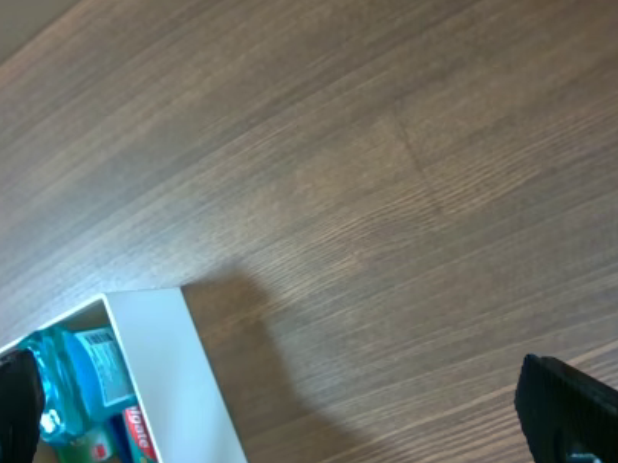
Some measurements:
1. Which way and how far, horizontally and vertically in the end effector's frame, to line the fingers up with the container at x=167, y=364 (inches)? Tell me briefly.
It's 3.8 inches left and 8.0 inches down.
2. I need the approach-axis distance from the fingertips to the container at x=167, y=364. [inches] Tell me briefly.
I'd say 8.5 inches.
